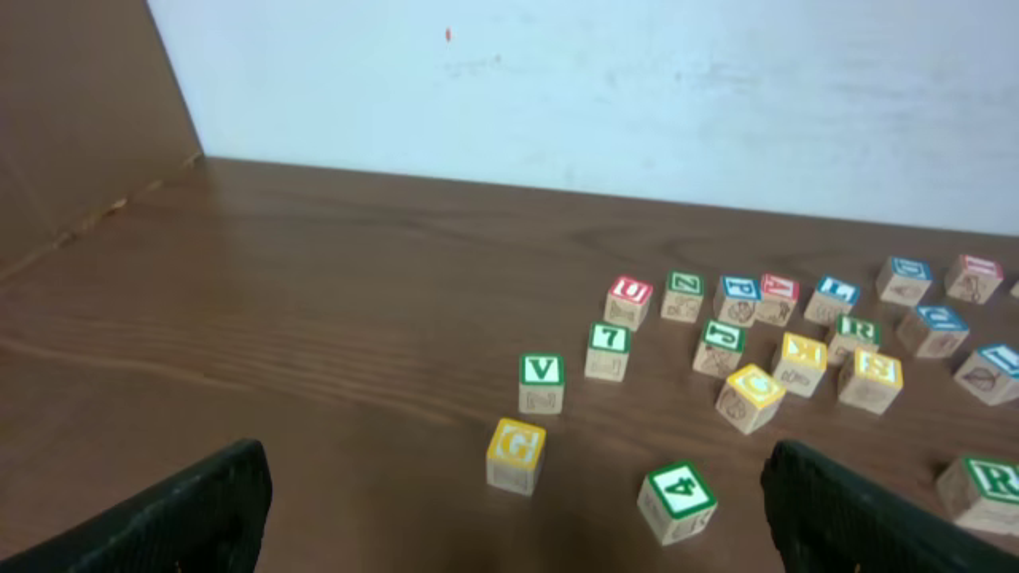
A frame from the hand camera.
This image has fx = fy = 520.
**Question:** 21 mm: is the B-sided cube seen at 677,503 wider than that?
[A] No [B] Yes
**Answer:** B

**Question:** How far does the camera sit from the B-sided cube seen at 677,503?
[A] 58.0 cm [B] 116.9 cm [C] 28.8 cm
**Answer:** C

